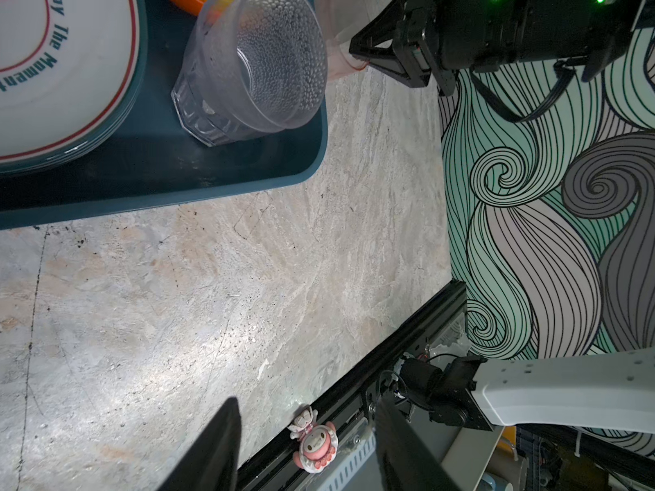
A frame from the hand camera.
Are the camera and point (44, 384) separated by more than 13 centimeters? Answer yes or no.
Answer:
yes
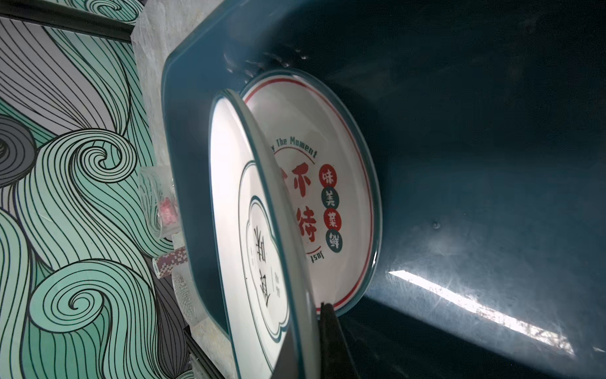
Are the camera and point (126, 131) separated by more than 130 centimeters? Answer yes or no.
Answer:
no
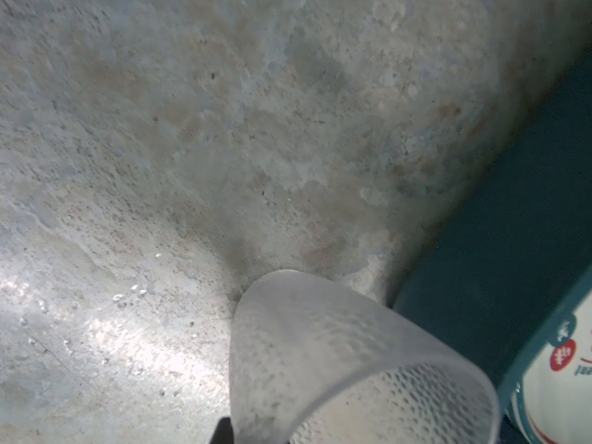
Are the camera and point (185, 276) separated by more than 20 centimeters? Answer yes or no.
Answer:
no
